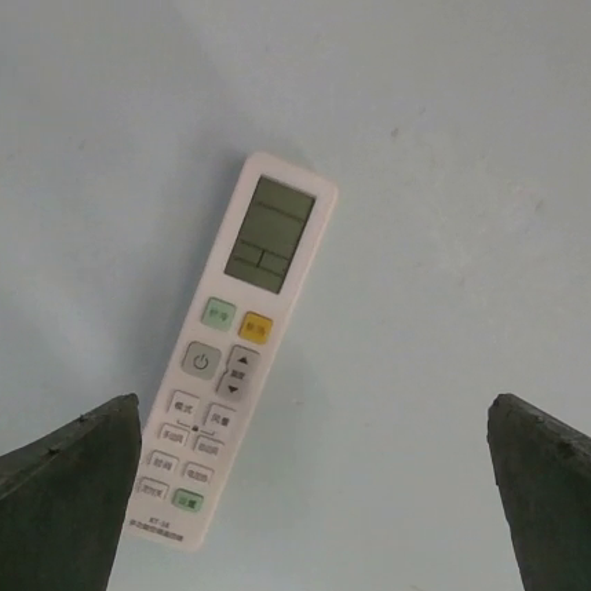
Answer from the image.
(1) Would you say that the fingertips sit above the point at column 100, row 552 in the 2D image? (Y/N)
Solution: Y.
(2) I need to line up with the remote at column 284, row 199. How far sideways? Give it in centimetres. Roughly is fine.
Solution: From here, 1 centimeter left.
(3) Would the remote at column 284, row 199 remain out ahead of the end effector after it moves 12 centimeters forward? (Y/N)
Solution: N
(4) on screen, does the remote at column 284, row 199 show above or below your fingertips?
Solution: In the photo, the remote at column 284, row 199 is above the fingertips.
